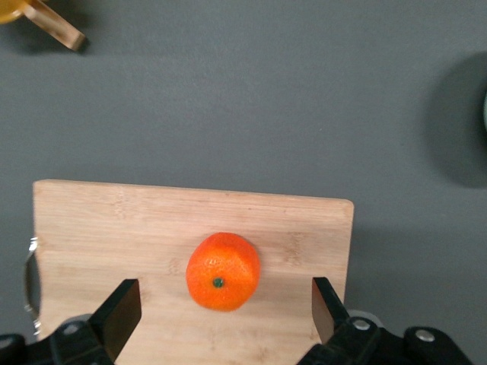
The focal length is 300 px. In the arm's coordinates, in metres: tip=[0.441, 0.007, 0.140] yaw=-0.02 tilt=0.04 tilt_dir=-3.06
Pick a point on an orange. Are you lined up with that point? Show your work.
Orange: pixel (223, 271)
Going straight down, the gripper lands at: (239, 240)
Error right in the image ≈ -0.013 m
Error up in the image ≈ -0.020 m
Image right, in the arm's axes = (cos(yaw), sin(yaw)) = (cos(-0.02), sin(-0.02)) = (1.000, -0.020)
Image up, in the arm's axes = (-sin(yaw), cos(yaw)) = (0.020, 1.000)
Move = error right × image right + error up × image up = -0.013 × (1.000, -0.020) + (-0.020) × (0.020, 1.000) = (-0.013, -0.020) m
Goal = tip + move = (0.441, 0.007) + (-0.013, -0.020) = (0.428, -0.013) m
Length of the move = √((-0.013)² + (-0.020)²) = 0.024 m
Lined up (within 0.02 m)? 0.024 ≥ 0.02, so no
